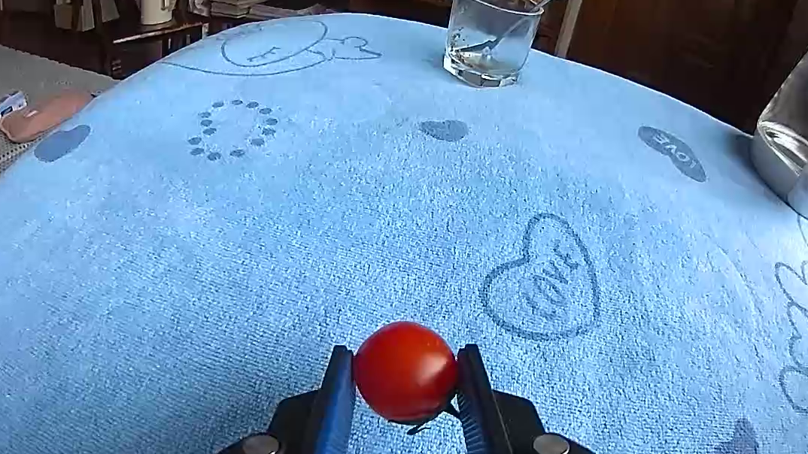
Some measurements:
- Not the length, the width: how wide is the red tomato at <403, 367> (centimetres)? Format: JSON
- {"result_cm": 2.5}
